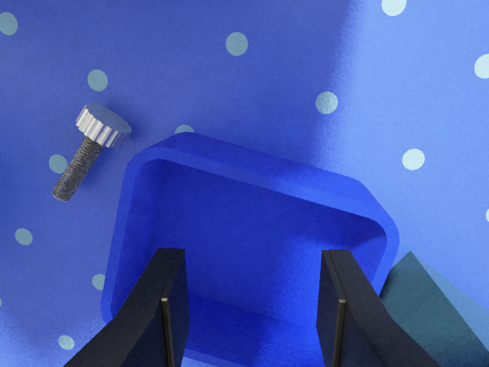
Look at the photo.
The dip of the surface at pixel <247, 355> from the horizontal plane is 90°.
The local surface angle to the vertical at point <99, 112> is 0°.
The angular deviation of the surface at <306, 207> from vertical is 90°.
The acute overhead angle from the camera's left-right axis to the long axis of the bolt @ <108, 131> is 53°.
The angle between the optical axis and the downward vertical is 16°.
